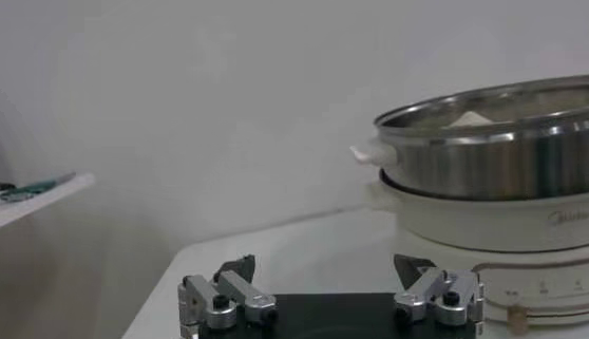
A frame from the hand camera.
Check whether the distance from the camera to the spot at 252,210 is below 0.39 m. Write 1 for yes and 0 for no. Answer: 0
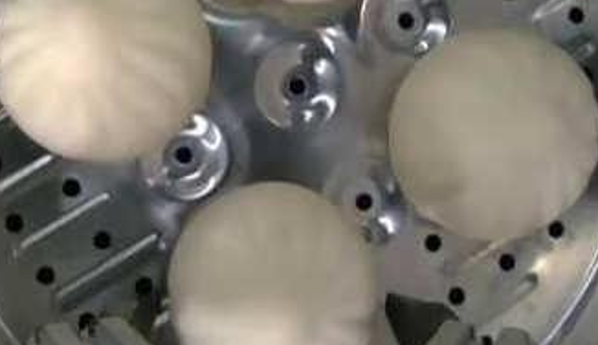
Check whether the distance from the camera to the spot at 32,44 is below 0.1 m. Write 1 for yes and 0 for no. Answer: 0
